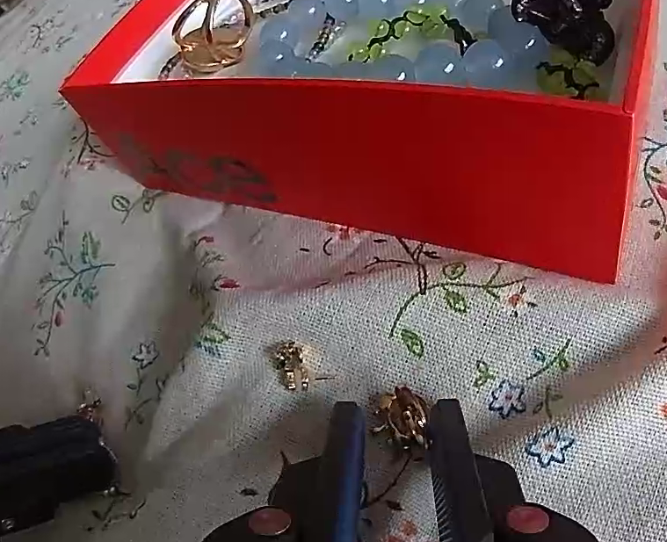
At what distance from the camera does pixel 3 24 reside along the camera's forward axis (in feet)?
1.49

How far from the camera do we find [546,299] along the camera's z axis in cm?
12.2

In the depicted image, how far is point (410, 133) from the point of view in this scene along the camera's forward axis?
0.11 metres

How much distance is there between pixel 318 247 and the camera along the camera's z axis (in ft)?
0.51

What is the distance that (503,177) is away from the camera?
0.347ft

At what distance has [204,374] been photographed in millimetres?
138

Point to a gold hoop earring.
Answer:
(404, 419)

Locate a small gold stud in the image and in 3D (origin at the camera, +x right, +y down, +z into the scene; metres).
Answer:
[295,362], at (-0.009, 0.022, 0.132)

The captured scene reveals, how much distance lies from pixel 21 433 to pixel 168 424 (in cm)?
4.9

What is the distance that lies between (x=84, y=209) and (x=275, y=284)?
10.4 cm

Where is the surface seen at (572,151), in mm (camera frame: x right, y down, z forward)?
(43, -22, 89)

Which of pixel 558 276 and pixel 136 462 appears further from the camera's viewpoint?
pixel 136 462

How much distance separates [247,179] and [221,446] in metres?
0.08

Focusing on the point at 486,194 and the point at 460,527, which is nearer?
the point at 460,527

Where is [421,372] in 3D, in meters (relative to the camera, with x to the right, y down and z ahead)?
(0.020, 0.024, 0.125)

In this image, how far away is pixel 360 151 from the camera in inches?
4.77

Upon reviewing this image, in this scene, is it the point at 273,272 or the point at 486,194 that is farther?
the point at 273,272

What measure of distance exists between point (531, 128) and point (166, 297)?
0.419 feet

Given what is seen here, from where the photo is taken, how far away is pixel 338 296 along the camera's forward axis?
0.440ft
